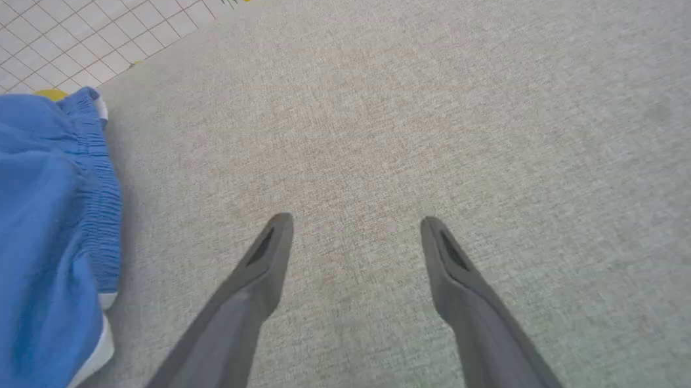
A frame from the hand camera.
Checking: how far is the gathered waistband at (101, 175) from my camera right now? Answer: about 0.172 meters
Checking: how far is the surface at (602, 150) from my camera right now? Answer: about 0.125 meters
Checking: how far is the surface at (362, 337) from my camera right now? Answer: about 0.118 meters
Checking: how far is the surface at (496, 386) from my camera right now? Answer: about 0.061 meters
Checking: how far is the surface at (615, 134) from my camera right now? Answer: about 0.127 meters
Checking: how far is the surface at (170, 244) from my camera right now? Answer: about 0.168 meters
